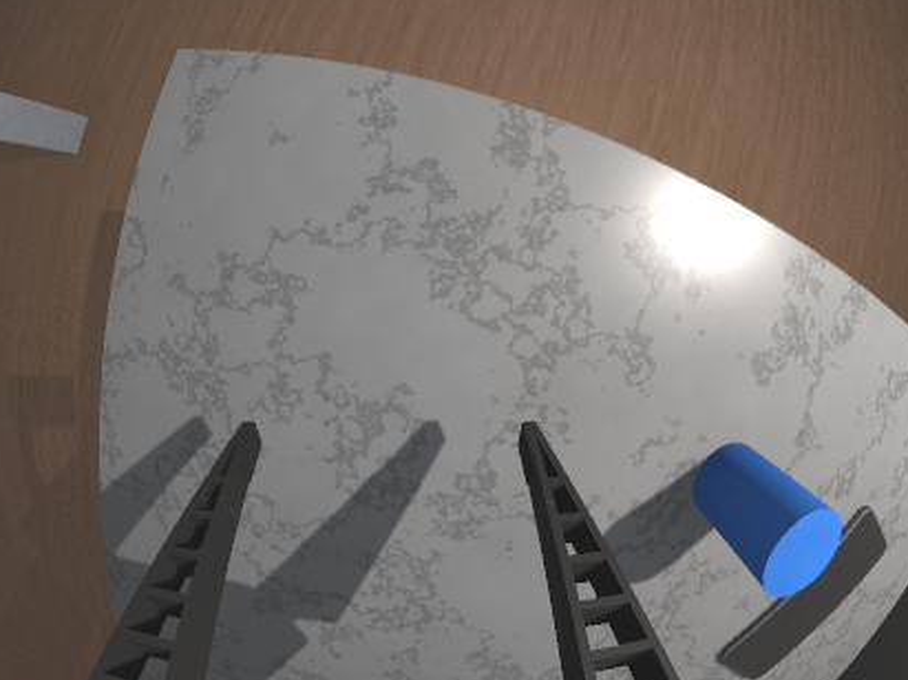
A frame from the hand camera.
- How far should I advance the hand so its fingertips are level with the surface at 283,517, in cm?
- About 2.2 centimeters along the axis.
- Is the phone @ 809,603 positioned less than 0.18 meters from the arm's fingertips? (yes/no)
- no
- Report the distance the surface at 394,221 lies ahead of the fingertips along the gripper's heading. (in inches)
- About 3.3 inches along the axis.
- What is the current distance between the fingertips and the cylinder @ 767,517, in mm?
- I'd put it at 168 millimeters.
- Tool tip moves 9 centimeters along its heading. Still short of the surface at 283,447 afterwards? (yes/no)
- no
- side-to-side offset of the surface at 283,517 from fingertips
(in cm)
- Maybe 6.7 centimeters to the left.
